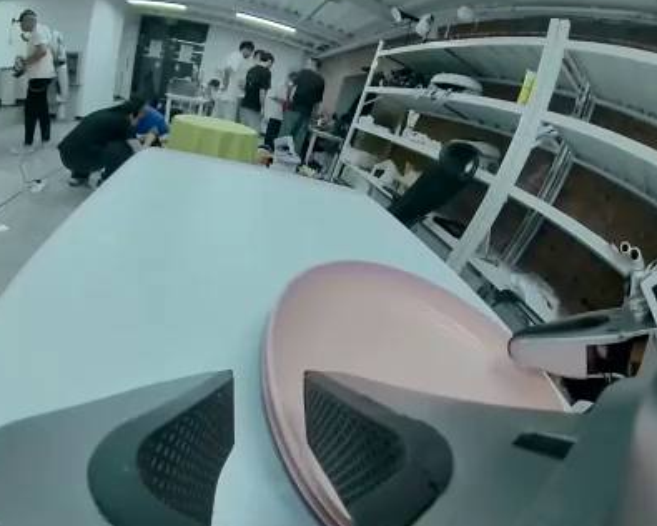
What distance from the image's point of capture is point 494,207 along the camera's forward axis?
1.309 metres

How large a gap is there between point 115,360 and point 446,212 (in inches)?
100.65

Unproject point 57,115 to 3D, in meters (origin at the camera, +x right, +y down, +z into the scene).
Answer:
(-4.725, -2.655, 2.392)

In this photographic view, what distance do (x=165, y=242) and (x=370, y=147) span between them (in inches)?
146.01

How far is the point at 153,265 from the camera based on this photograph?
204 millimetres

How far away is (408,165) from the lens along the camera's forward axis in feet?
6.511

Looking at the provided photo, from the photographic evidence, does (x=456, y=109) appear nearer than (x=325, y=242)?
No

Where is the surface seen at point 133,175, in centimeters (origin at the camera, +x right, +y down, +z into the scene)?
(-32.8, -15.0, 33.1)

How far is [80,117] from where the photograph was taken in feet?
9.129

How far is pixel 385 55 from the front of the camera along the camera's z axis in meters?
2.250

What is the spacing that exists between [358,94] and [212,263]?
390.1 centimetres

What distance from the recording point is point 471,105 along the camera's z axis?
146.6 centimetres

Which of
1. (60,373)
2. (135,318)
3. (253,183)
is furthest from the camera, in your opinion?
(253,183)

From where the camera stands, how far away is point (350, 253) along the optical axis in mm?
387

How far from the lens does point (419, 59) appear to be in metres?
2.026

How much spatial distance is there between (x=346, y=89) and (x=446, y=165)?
3.143m

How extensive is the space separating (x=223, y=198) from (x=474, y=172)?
136.8cm

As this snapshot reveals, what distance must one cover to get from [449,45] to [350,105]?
2.146 m

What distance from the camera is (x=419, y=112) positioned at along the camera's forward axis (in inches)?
101.97

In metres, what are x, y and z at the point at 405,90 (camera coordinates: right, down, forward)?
(0.727, -1.467, 1.927)

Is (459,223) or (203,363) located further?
(459,223)

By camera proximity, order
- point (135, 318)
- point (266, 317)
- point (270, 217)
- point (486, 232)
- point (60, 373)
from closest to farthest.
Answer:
point (60, 373) < point (135, 318) < point (266, 317) < point (270, 217) < point (486, 232)

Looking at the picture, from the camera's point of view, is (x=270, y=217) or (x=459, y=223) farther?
(x=459, y=223)
